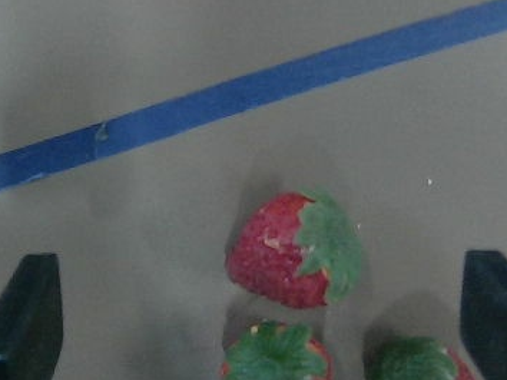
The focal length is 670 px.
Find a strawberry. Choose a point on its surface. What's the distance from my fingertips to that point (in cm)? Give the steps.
Where the fingertips would meet: pixel (260, 271), depth: about 15.9 cm
Strawberry: pixel (275, 372), depth: about 18.1 cm
Forward = object depth - fingertip depth = 18.1 - 15.9 = 2.2 cm
Right of the fingertips: about 0.6 cm
Down from the fingertips: about 3.2 cm
Distance = sqrt(forward^2 + right^2 + down^2) = sqrt(2.2^2 + 0.6^2 + 3.2^2) = 3.9 cm
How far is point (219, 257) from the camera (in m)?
0.196
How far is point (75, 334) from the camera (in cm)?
19.3
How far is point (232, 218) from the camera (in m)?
0.194
